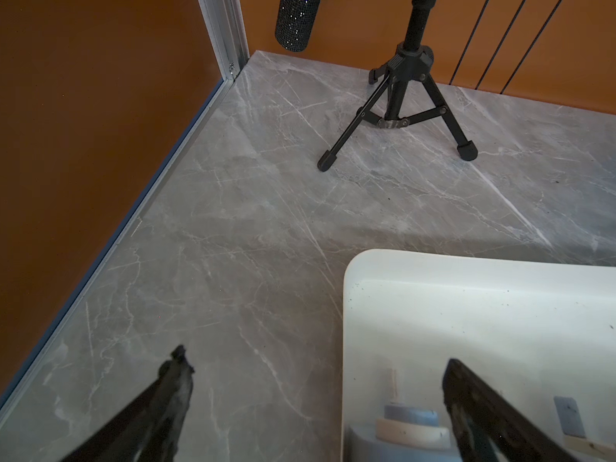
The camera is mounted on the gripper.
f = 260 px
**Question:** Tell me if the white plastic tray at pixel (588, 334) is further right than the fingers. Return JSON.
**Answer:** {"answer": true}

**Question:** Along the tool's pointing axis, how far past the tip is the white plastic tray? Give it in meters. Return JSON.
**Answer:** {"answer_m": 0.085}

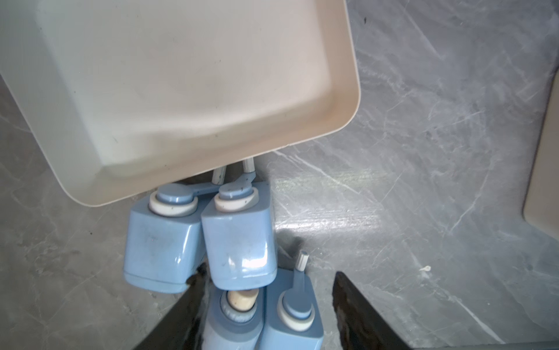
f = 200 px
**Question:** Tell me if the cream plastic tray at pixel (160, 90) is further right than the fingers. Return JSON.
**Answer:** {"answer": false}

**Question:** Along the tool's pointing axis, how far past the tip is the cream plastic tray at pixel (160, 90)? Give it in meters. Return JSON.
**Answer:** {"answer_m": 0.143}

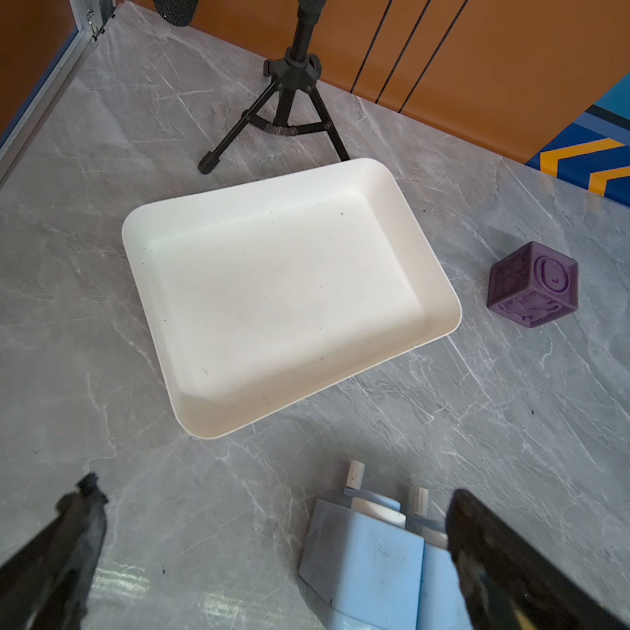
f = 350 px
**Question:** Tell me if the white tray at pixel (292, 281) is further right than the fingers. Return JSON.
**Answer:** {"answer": true}

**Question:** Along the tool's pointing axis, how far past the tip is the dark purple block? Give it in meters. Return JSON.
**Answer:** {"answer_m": 0.260}

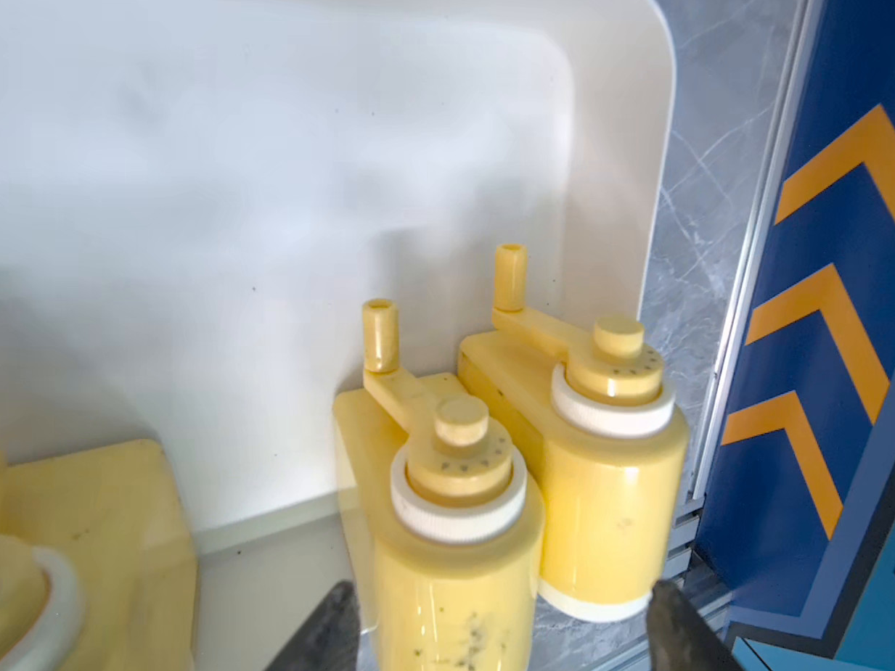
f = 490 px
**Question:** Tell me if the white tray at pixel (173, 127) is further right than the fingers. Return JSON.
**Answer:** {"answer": false}

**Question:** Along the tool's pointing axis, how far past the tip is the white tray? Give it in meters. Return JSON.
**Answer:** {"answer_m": 0.072}

